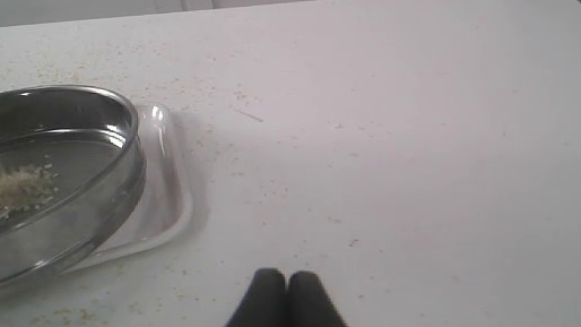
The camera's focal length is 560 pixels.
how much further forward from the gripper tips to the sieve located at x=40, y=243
0.187 m

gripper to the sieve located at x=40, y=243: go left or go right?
left

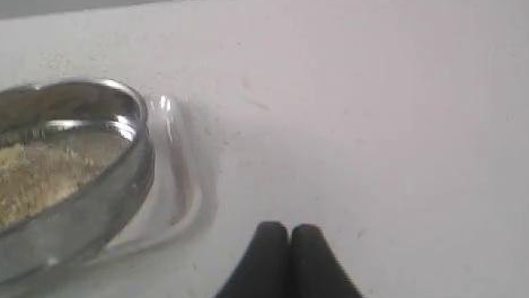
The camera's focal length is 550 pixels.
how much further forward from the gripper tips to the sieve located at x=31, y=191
0.260 m

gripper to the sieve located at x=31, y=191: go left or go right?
left

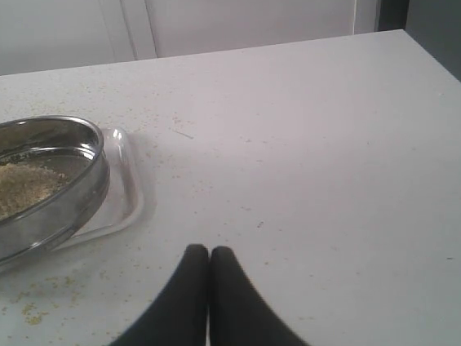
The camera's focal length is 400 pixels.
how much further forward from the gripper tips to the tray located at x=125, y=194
0.274 m

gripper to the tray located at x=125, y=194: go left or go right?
left

